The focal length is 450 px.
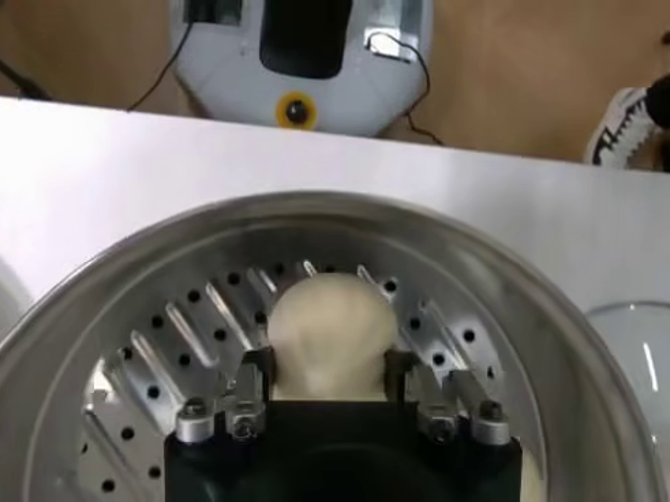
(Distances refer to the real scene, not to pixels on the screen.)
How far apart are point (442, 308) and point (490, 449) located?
11.7 centimetres

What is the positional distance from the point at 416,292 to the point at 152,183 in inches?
9.74

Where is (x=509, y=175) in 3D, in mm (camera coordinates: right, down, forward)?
(164, -71, 432)

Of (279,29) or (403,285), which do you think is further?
(279,29)

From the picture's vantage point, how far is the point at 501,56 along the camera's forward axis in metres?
1.292

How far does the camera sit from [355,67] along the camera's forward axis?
92.8cm

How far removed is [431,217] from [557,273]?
0.306m

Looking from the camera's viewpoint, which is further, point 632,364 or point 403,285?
point 632,364

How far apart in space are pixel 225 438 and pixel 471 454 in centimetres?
7.8

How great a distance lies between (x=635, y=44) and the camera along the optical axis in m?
1.366

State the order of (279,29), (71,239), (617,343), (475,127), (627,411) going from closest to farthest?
(627,411), (71,239), (617,343), (279,29), (475,127)

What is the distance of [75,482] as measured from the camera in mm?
220

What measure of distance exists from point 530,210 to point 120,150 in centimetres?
37.5

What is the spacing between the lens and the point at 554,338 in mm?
210

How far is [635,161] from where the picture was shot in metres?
1.225

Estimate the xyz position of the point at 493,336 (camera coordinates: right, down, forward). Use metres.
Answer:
(0.089, 0.048, 0.258)

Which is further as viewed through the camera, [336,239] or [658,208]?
[658,208]

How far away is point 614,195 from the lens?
45.1cm

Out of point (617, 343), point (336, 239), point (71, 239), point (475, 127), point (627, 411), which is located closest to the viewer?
point (627, 411)

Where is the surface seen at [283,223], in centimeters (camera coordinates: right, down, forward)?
(-2.8, -1.5, 23.6)

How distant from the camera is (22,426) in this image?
0.191 m

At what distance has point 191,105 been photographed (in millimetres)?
1124

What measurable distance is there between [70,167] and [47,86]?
0.929 m
